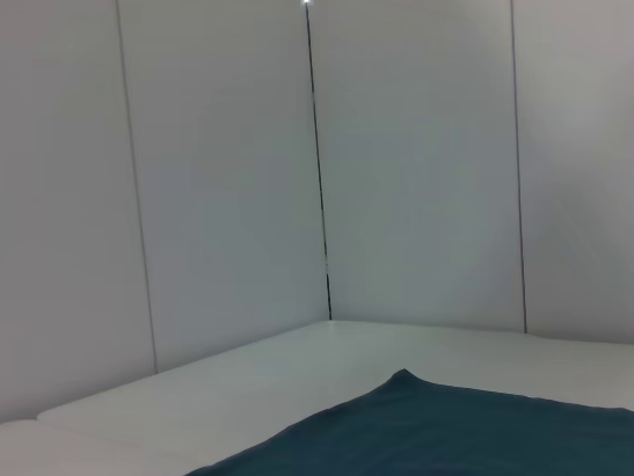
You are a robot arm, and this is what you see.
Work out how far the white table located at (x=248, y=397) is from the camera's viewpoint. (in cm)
approximately 86.7 cm
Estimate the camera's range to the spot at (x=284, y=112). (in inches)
approximately 49.6 in
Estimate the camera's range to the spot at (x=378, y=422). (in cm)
approximately 72.2 cm
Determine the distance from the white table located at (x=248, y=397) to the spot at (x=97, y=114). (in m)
approximately 0.451 m
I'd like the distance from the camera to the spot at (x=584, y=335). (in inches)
approximately 39.8 in
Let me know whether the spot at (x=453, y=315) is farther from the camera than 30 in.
yes
